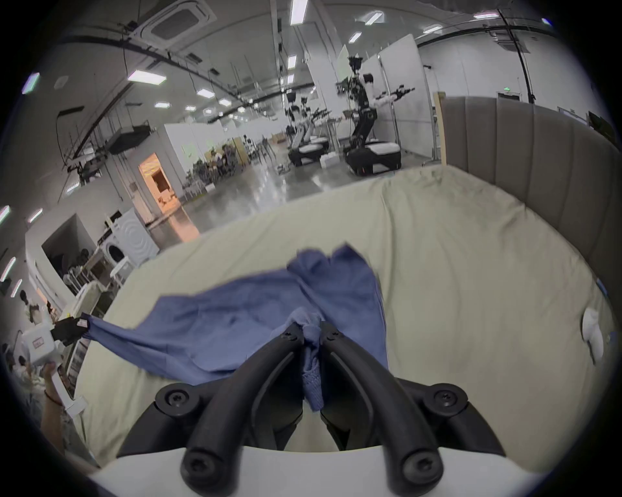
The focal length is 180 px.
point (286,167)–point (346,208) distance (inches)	139.2
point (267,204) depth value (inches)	92.5
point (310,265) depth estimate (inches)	15.2
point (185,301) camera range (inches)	16.9
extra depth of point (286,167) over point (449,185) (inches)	123.9
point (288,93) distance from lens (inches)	108.9
